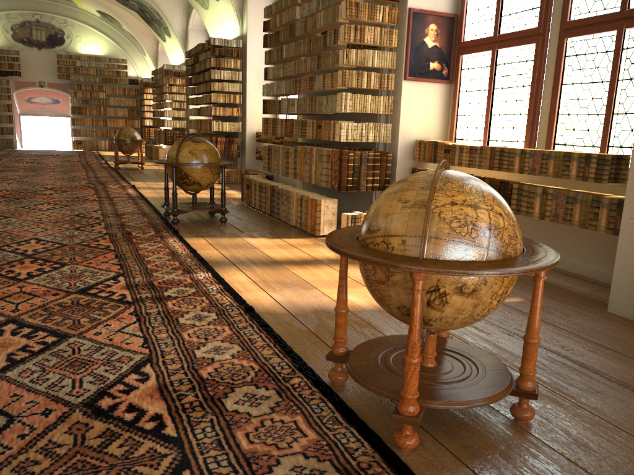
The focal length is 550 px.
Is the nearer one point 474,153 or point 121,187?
point 474,153

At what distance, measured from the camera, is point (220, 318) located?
4526mm

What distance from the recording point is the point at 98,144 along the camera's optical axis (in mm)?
29002

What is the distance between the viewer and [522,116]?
23.6 ft

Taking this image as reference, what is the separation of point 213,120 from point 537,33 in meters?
10.1

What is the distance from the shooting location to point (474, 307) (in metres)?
2.80

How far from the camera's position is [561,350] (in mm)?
4171

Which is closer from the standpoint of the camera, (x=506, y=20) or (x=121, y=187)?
(x=506, y=20)

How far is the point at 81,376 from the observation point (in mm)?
3407

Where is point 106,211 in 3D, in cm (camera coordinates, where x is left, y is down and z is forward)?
(369, -64, 960)

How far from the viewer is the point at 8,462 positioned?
2540mm

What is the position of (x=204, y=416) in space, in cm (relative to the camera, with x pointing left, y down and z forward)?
(62, 92, 299)

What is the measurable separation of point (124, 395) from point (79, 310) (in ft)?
5.53

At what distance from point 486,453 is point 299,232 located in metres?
5.98

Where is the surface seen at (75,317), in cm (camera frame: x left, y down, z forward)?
(195, 56, 443)

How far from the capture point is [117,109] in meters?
29.4

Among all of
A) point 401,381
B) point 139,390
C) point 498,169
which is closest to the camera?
point 401,381

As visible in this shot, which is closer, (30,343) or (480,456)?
(480,456)

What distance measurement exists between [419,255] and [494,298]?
19.5 inches

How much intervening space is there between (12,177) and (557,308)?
14.2m

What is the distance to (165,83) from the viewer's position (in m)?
21.5

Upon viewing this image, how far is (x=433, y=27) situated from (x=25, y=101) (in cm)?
2803

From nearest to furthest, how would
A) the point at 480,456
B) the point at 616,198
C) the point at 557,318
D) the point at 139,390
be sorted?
the point at 480,456 → the point at 139,390 → the point at 557,318 → the point at 616,198
